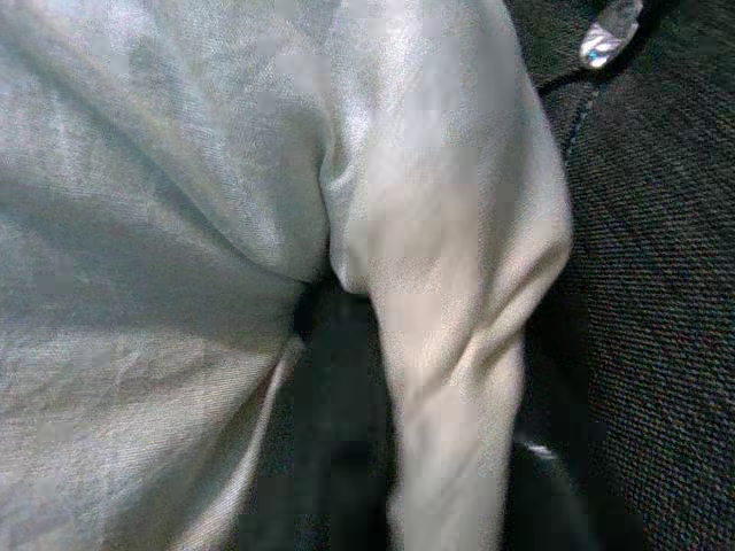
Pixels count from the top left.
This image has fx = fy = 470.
Input: Next, the distance between the spot at pixel [132, 327] and the spot at pixel [217, 85]. Use cm. Round it.
Output: approx. 4 cm
Input: Next, the distance between the spot at pixel [182, 529] and the spot at pixel [175, 70]. Use cm. Round it.
Output: approx. 7 cm
Input: Next, the distance between the spot at pixel [60, 460] and the spot at pixel [222, 348]. Use cm. Round it.
Output: approx. 3 cm
Input: Guess how far the spot at pixel [217, 85] is from the lens. Use cm. Round it.
Output: approx. 7 cm
Input: the camera and the spot at pixel [60, 460] more than 4 cm apart?
Output: yes
